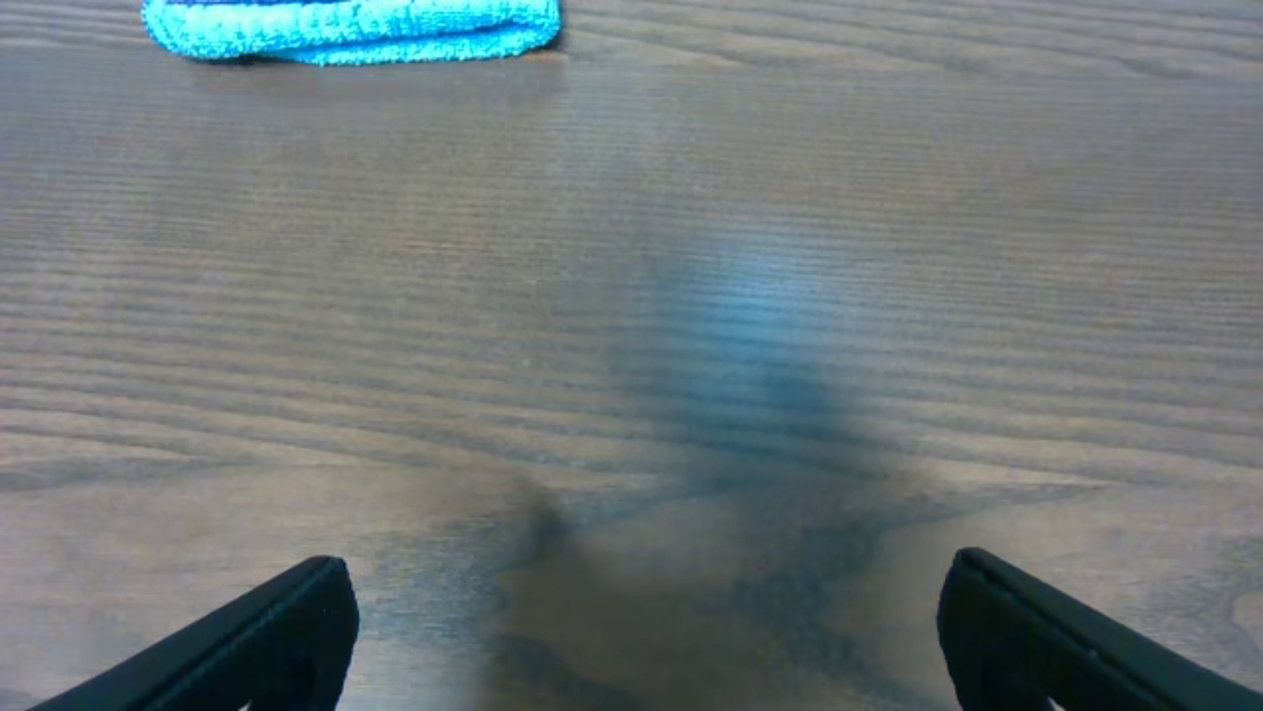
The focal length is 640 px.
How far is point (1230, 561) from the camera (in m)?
0.17
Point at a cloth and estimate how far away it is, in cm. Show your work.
Location: (318, 30)
Edges: (150, 32), (557, 32)
Size in pixels = 557 - 150 = 407 px
Actual size: about 15.9 cm
Depth = focal length * actual size / size in pixels = 640 * 15.9 / 407 = 25.0 cm
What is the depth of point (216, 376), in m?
0.20
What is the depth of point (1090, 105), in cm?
25.8
